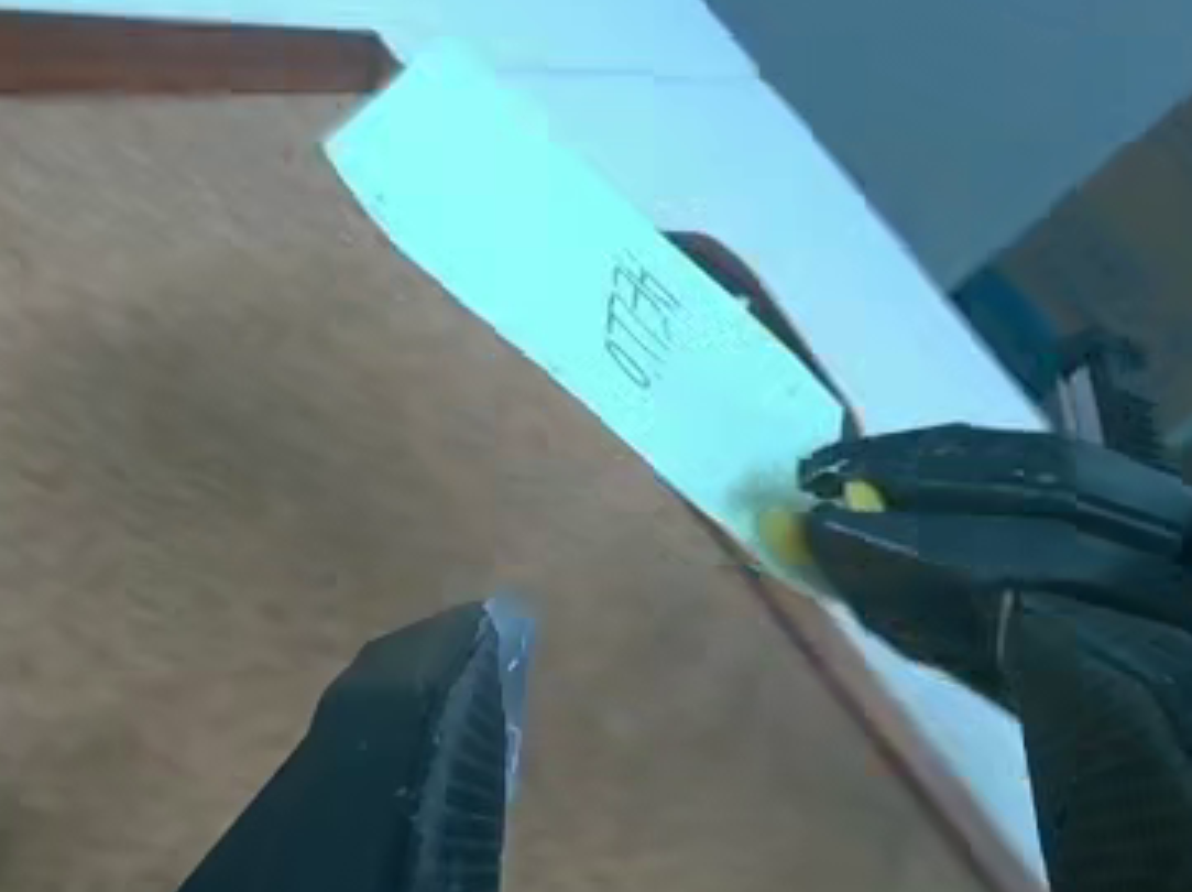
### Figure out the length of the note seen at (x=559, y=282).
About 0.069 m, I think.

